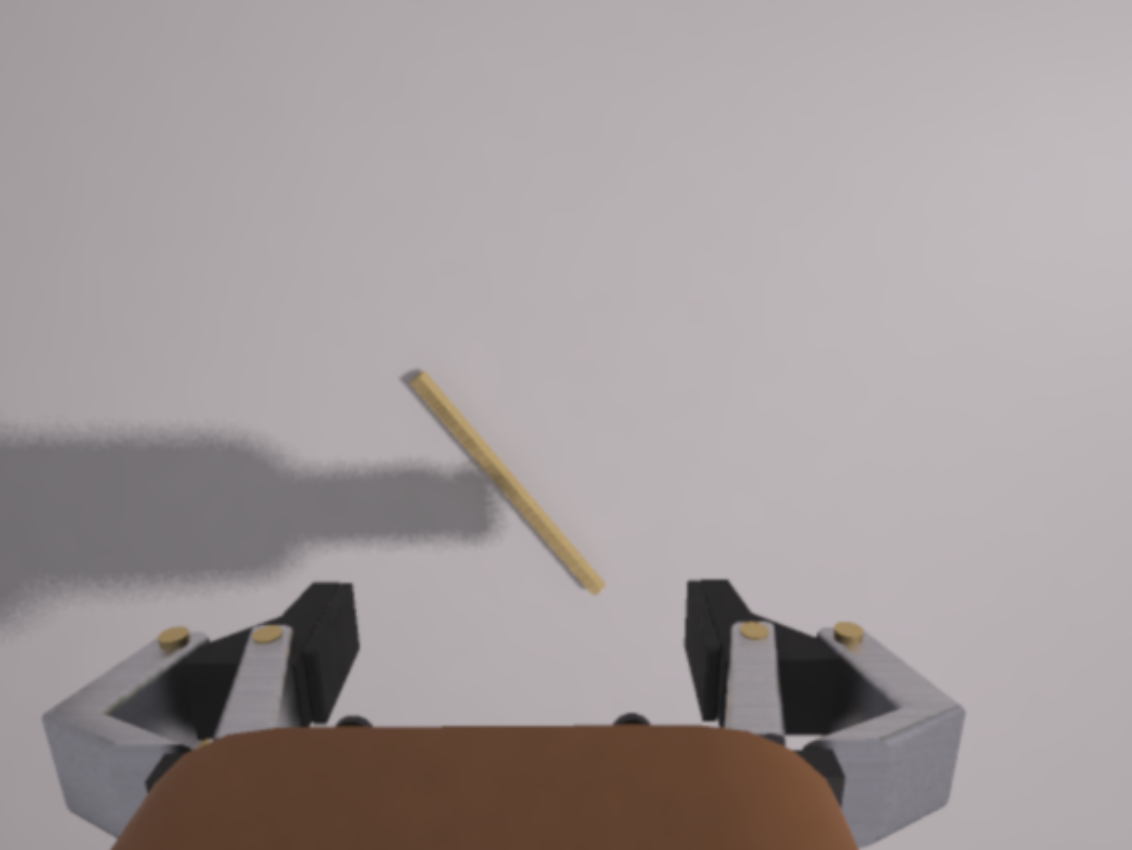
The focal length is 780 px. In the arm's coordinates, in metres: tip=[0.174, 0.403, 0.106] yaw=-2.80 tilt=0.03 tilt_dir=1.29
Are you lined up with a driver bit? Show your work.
Driver bit: at (507, 481)
Going straight down, the gripper lands at: (538, 485)
Offset right in the picture: about -0.008 m
Offset up in the picture: about 0.003 m
Picture right, in the arm's axes = (cos(yaw), sin(yaw)) = (cos(-2.80), sin(-2.80)) = (-0.942, -0.335)
Picture up, in the arm's axes = (-sin(yaw), cos(yaw)) = (0.335, -0.942)
Move = offset right * picture right + offset up * picture up = -0.008 * (-0.942, -0.335) + 0.003 * (0.335, -0.942) = (0.009, 0.000) m
New position = tip + move = (0.174, 0.403) + (0.009, 0.000) = (0.183, 0.403) m
Length of the move = sqrt(0.009^2 + 0.000^2) = 0.009 m
Lined up (within 0.02 m)? 0.009 < 0.02, so yes
